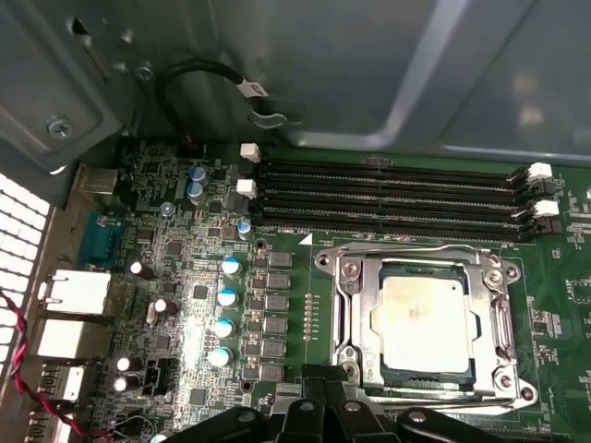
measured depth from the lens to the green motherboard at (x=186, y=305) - 17.4 centimeters
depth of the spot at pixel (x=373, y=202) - 18.9 centimeters
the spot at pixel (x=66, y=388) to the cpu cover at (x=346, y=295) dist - 12.5 centimeters
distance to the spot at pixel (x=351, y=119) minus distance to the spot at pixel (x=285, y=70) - 3.0 centimeters
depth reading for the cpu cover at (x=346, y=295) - 17.2 centimeters
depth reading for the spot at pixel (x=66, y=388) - 14.7 centimeters
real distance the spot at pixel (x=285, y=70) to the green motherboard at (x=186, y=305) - 11.6 centimeters
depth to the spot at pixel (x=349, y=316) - 16.9 centimeters
